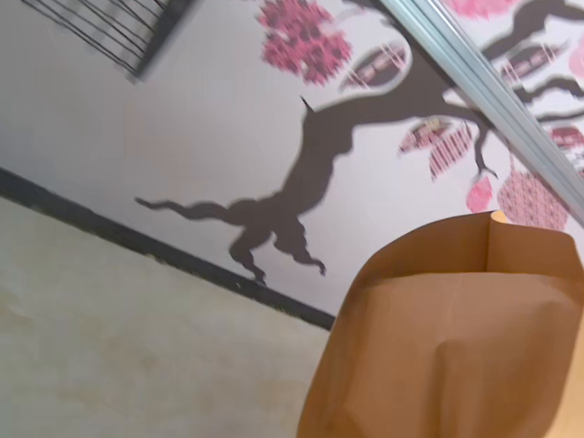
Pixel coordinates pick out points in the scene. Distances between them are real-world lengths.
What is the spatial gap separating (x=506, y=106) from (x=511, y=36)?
0.199 ft

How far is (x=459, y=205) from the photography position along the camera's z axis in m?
0.605

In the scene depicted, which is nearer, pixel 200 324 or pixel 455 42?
pixel 455 42

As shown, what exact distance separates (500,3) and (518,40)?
4.2 cm

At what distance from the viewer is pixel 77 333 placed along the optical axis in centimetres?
54.4

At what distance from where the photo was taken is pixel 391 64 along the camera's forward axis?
47.2 cm

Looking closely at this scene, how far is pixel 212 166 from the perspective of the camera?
59.6cm

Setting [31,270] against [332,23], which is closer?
[332,23]

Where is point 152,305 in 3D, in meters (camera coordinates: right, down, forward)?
(-0.145, 0.094, 0.601)

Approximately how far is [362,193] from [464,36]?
0.806 feet

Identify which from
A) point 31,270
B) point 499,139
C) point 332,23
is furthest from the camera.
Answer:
point 31,270

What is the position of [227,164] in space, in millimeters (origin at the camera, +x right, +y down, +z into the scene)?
(-63, -55, 592)

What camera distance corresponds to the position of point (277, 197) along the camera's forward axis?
2.049 ft

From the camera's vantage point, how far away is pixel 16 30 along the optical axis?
19.64 inches

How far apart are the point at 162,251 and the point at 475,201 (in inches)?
15.80

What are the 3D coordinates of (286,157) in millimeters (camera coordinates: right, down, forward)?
(1, -65, 578)

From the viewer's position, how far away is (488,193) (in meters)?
0.584

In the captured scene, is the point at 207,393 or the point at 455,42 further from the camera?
the point at 207,393

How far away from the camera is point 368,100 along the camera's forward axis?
0.507 m

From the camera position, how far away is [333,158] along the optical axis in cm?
57.1

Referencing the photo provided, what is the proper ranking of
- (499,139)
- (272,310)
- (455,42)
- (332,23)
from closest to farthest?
1. (455,42)
2. (332,23)
3. (499,139)
4. (272,310)

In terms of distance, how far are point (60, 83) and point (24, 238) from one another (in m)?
0.147

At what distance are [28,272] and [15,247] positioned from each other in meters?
0.026
